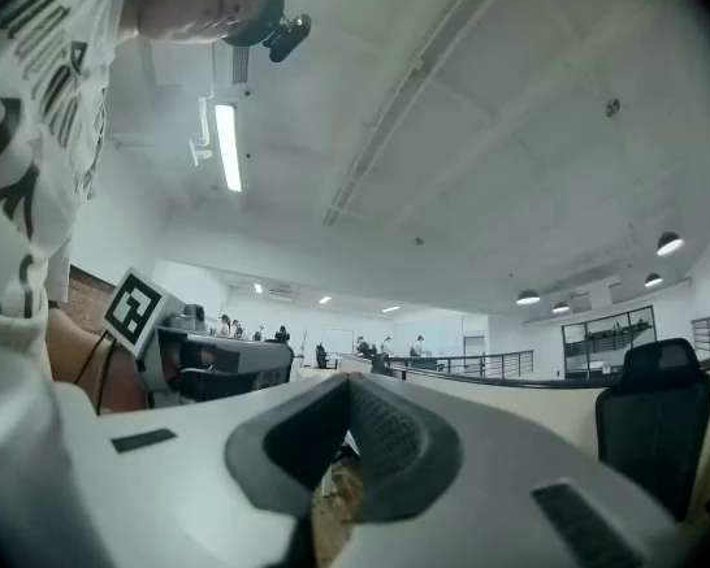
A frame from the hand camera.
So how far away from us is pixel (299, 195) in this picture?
~302cm

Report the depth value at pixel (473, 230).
~372cm

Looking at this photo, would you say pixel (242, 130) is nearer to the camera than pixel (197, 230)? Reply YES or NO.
YES

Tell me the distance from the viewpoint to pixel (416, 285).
~414cm

